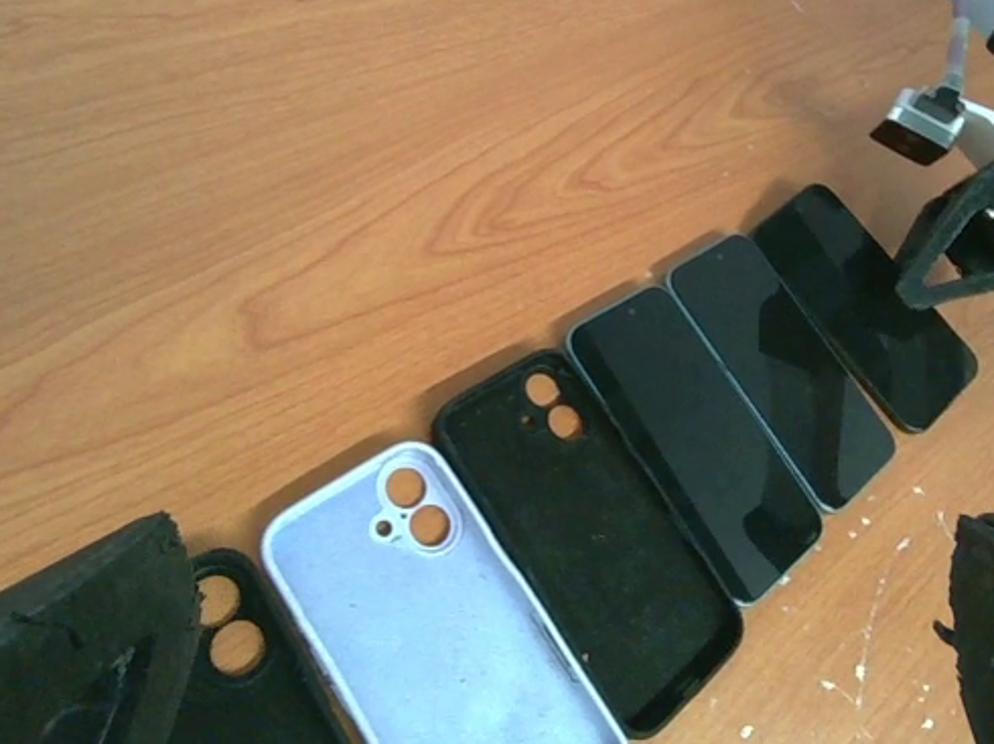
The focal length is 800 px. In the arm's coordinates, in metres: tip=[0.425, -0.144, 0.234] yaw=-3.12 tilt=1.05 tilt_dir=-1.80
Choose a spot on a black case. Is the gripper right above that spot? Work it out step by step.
Black case: pixel (268, 714)
Spot straight below the gripper: (314, 699)
Offset right in the picture ≈ -0.013 m
Offset up in the picture ≈ -0.005 m
Picture right, in the arm's axes = (cos(yaw), sin(yaw)) = (cos(-3.12), sin(-3.12)) = (-1.000, -0.022)
Picture up, in the arm's axes = (-sin(yaw), cos(yaw)) = (0.022, -1.000)
Move = offset right × picture right + offset up × picture up = -0.013 × (-1.000, -0.022) + (-0.005) × (0.022, -1.000) = (0.013, 0.005) m
New position = tip + move = (0.425, -0.144) + (0.013, 0.005) = (0.438, -0.139) m
Length of the move = √(0.013² + 0.005²) = 0.014 m
Lined up (within 0.02 m)? 0.014 < 0.02, so yes
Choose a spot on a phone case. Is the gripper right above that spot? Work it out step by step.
Phone case: pixel (449, 663)
Spot straight below the gripper: (314, 699)
Offset right in the picture ≈ 0.047 m
Offset up in the picture ≈ 0.014 m
Picture right, in the arm's axes = (cos(yaw), sin(yaw)) = (cos(-3.12), sin(-3.12)) = (-1.000, -0.022)
Picture up, in the arm's axes = (-sin(yaw), cos(yaw)) = (0.022, -1.000)
Move = offset right × picture right + offset up × picture up = 0.047 × (-1.000, -0.022) + 0.014 × (0.022, -1.000) = (-0.047, -0.015) m
New position = tip + move = (0.425, -0.144) + (-0.047, -0.015) = (0.378, -0.159) m
Length of the move = √((-0.047)² + (-0.015)²) = 0.049 m
Lined up (within 0.02 m)? 0.049 ≥ 0.02, so no
